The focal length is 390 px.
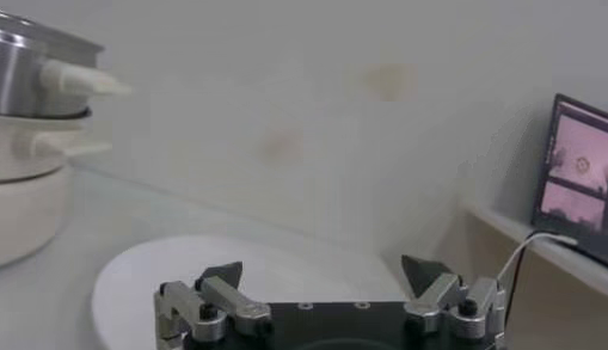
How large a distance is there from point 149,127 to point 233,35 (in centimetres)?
21.6

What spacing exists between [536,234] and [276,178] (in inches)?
17.25

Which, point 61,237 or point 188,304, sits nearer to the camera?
point 188,304

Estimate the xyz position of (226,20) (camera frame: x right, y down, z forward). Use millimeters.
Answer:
(-133, -263, 672)

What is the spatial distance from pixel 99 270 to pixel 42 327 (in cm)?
10.4

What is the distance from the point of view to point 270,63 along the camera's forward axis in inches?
27.30

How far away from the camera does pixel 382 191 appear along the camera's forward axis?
0.766 metres

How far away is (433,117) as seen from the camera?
74.9 centimetres

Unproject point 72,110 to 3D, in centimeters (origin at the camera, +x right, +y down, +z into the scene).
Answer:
(-22.7, -6.3, 38.5)

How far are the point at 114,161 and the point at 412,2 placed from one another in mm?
601

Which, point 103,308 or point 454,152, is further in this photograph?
point 454,152

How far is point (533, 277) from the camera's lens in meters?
0.821

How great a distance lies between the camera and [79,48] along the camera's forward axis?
0.357m

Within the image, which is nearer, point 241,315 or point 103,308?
point 241,315

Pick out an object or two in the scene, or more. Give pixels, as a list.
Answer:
- plate (160,277)

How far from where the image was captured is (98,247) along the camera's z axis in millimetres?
459

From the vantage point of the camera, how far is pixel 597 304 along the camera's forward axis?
2.795ft

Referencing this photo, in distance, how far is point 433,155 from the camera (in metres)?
0.765
